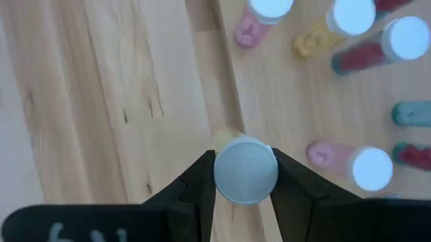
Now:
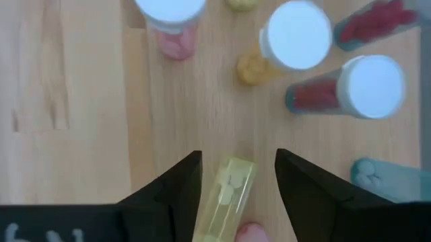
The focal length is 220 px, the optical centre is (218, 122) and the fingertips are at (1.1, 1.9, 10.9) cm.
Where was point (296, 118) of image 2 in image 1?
[343, 79]
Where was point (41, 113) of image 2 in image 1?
[141, 106]
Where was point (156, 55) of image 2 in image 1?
[234, 47]
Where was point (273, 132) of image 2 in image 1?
[325, 95]
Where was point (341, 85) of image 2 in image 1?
[384, 40]
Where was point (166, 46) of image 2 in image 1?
[242, 38]
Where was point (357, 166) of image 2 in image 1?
[397, 108]
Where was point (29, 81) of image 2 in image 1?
[130, 83]
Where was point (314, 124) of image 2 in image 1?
[357, 83]
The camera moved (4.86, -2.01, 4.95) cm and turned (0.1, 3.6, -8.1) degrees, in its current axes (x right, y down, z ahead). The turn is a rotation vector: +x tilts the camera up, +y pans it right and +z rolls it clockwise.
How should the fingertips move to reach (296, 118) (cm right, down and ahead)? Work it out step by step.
Same point in image 1: (343, 79)
Lens distortion: small
With the camera's turn undone = (343, 79) rotated by (-0.1, -3.6, 8.1) degrees = (330, 97)
Parallax in x = 330 - 296 = 34 px
Pixels from centre = 330 - 218 = 112 px
Depth = (focal length · move right - pixels from centre · move ahead) / parallax = (220 · 4.86 - 112 · 4.95) / 34 = (1069.2 - 554.4) / 34 = 514.8 / 34 = 15.1 cm
Right of the camera = (x - centre x) · depth / focal length = (296 - 218) · 15.1 / 220 = 5.4 cm
Down from the camera = (y - centre y) · depth / focal length = (118 - 122) · 15.1 / 220 = -0.3 cm
Offset = (right, down, depth) - fingertips = (5.4, -0.3, 15.1) - (1.1, 1.9, 10.9) = (4.3, -2.2, 4.2) cm
Would the fingertips close on that exact spot? no
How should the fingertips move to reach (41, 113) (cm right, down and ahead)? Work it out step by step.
Same point in image 1: (141, 106)
Lens distortion: small
With the camera's turn undone = (141, 106) rotated by (-0.1, -3.6, 8.1) degrees = (128, 94)
Parallax in x = 128 - 41 = 87 px
Pixels from centre = 128 - 218 = -90 px
Depth = (focal length · move right - pixels from centre · move ahead) / parallax = (220 · 4.86 - (-90) · 4.95) / 87 = (1069.2 - (-445.5)) / 87 = 1514.7 / 87 = 17.4 cm
Right of the camera ≈ -14.3 cm
Down from the camera ≈ -0.8 cm
Offset = (right, down, depth) - fingertips = (-14.3, -0.8, 17.4) - (1.1, 1.9, 10.9) = (-15.4, -2.7, 6.5) cm
Would the fingertips close on that exact spot? no
